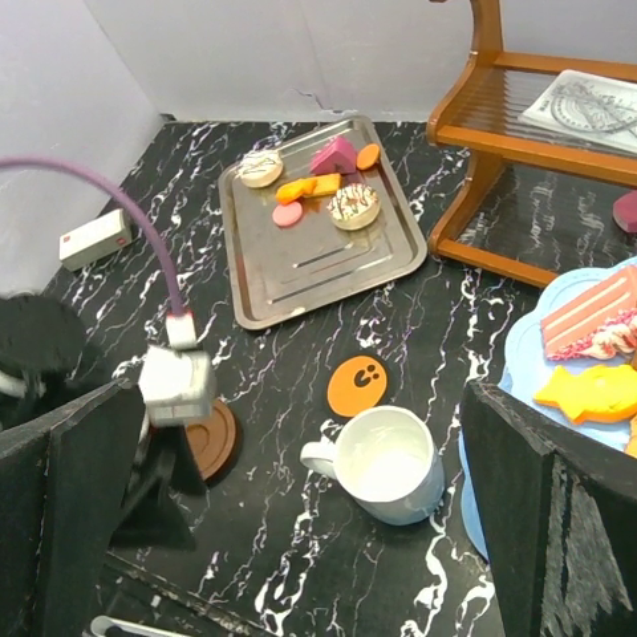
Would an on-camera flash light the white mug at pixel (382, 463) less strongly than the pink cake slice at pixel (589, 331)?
Yes.

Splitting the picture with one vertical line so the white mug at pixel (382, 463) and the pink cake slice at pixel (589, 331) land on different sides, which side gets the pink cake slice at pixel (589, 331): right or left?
Right.

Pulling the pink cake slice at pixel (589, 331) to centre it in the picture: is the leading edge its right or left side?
Left.

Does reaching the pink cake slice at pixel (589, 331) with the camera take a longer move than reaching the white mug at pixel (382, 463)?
No.

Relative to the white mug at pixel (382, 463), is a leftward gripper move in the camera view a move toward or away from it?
Away from.

